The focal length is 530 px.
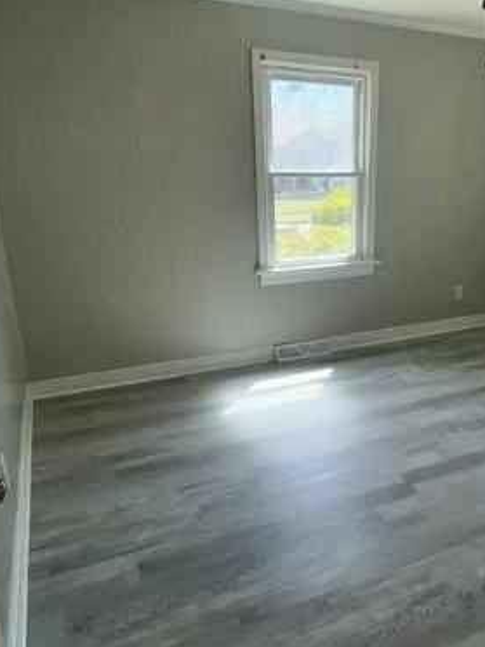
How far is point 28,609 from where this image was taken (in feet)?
6.35

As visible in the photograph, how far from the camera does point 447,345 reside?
422 cm

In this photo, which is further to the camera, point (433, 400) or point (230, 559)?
point (433, 400)

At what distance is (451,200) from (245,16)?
2110mm

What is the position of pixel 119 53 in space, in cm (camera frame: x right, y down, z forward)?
(-67, -157, 335)

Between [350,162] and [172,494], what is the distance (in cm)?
272

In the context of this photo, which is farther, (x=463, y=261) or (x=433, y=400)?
(x=463, y=261)

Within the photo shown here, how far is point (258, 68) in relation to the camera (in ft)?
11.7

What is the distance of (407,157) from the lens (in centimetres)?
409

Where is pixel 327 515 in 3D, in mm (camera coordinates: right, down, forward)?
(384, 843, 2253)

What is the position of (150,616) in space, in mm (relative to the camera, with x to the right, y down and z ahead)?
(-294, 998, 1846)

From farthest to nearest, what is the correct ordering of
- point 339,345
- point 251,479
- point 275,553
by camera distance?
point 339,345 → point 251,479 → point 275,553

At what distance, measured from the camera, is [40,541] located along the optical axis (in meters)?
2.28

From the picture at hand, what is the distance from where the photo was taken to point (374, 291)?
4.30 meters

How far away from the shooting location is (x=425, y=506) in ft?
7.33

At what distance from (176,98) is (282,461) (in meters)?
2.33

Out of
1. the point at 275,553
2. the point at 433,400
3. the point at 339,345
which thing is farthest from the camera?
the point at 339,345

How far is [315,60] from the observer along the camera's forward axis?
3669 mm

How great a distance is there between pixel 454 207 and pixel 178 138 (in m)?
2.34

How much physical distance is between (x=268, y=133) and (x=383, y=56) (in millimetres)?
1069

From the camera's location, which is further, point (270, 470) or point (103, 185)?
point (103, 185)

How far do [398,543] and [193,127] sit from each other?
278cm

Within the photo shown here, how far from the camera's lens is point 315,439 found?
2906 millimetres
